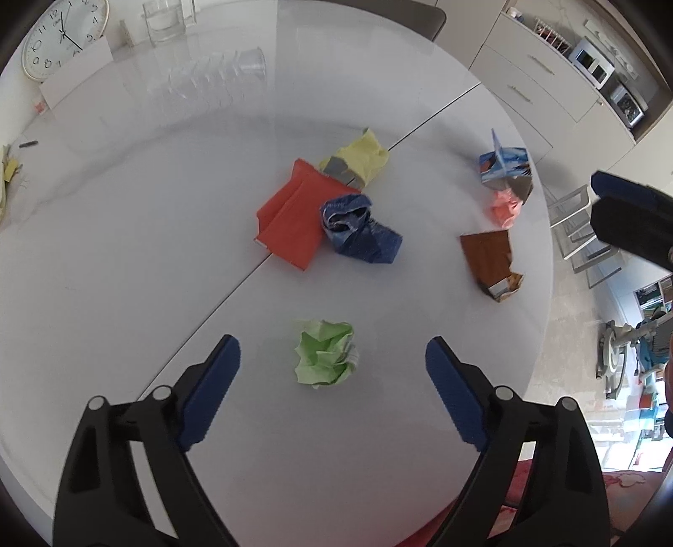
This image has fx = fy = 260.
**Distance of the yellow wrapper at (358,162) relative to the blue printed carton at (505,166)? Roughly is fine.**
Roughly 16 centimetres

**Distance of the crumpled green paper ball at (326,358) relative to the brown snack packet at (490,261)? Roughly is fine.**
Roughly 15 centimetres

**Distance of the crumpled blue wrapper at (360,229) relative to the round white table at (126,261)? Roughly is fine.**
Roughly 18 centimetres

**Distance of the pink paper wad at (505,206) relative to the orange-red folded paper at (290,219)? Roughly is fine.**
Roughly 20 centimetres

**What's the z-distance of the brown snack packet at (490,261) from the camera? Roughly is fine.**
Roughly 18 centimetres

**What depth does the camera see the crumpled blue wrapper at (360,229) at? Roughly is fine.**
Roughly 16 centimetres

